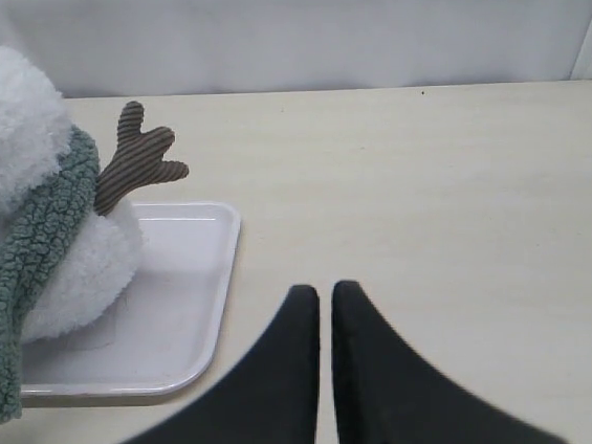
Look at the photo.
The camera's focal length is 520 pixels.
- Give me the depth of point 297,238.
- Approx. 0.421 metres.
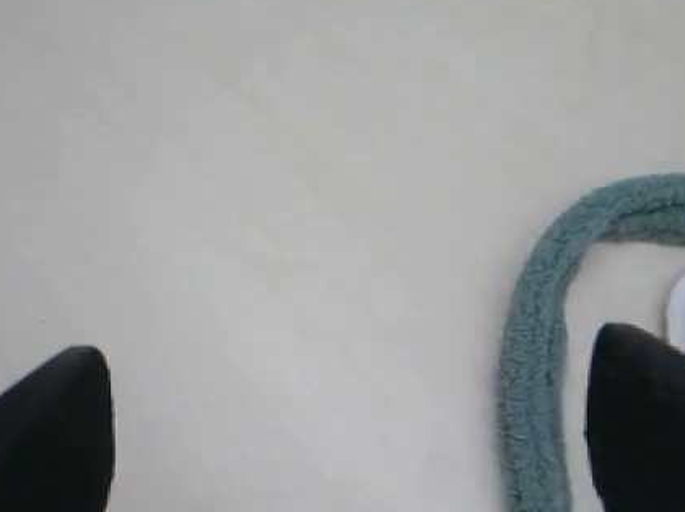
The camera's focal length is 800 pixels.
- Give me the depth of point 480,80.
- Approx. 0.442 metres.
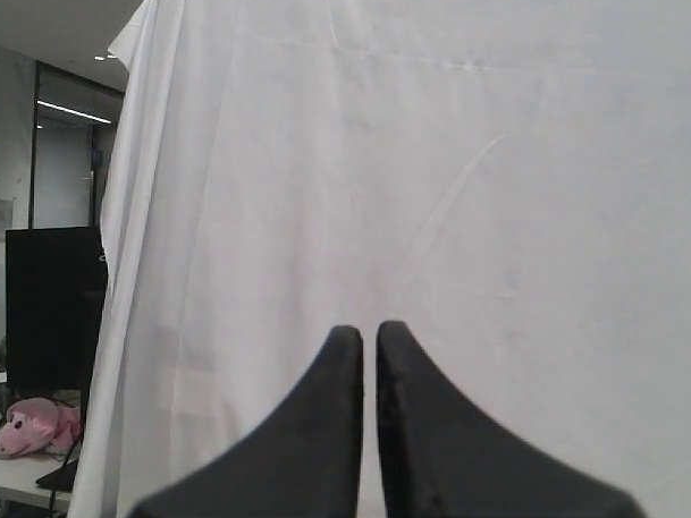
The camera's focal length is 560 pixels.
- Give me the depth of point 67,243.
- Approx. 1.253 metres.
